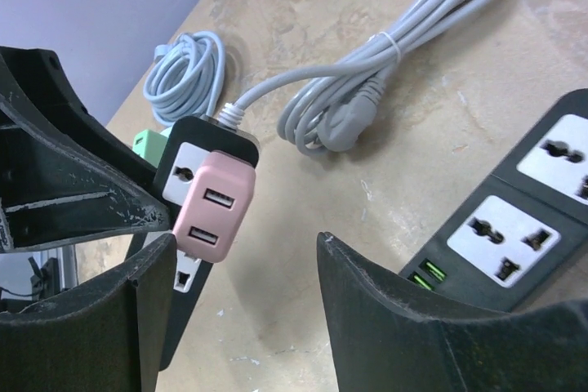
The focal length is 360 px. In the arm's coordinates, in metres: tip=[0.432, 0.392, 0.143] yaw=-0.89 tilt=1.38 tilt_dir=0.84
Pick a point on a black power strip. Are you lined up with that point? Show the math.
Black power strip: pixel (510, 241)
Spot straight below the gripper: (366, 284)
Offset right in the image ≈ 0.086 m
Offset up in the image ≈ 0.004 m
Image right, in the arm's axes = (cos(yaw), sin(yaw)) = (cos(-0.89), sin(-0.89)) = (0.629, -0.777)
Image up, in the arm's axes = (-sin(yaw), cos(yaw)) = (0.777, 0.629)
Move = offset right × image right + offset up × image up = 0.086 × (0.629, -0.777) + 0.004 × (0.777, 0.629) = (0.057, -0.064) m
New position = tip + move = (0.432, 0.392) + (0.057, -0.064) = (0.489, 0.328) m
Length of the move = √(0.057² + (-0.064)²) = 0.086 m
Lined up (within 0.02 m)? 0.086 ≥ 0.02, so no
